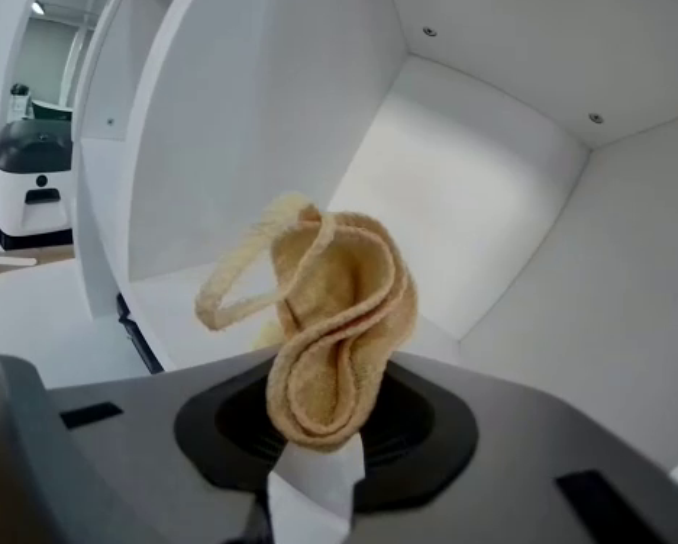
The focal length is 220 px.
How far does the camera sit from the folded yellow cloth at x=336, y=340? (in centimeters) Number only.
8.1

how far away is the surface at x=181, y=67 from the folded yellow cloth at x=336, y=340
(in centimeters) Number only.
13.8

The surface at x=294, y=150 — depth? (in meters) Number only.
0.167

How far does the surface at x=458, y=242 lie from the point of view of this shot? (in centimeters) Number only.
23.9

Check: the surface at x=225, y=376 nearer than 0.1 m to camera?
yep

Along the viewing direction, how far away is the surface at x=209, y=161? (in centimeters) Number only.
11.1

